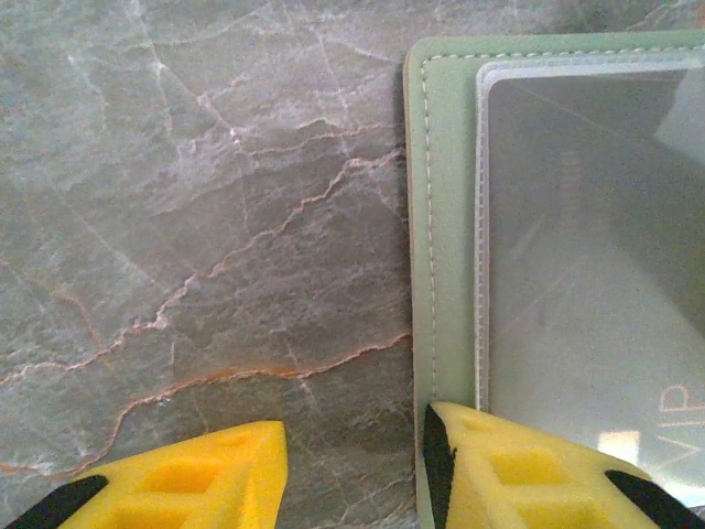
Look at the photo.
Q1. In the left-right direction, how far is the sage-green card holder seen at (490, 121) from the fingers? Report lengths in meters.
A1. 0.026 meters to the right

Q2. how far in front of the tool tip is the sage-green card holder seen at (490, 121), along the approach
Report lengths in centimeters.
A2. About 1.8 centimeters

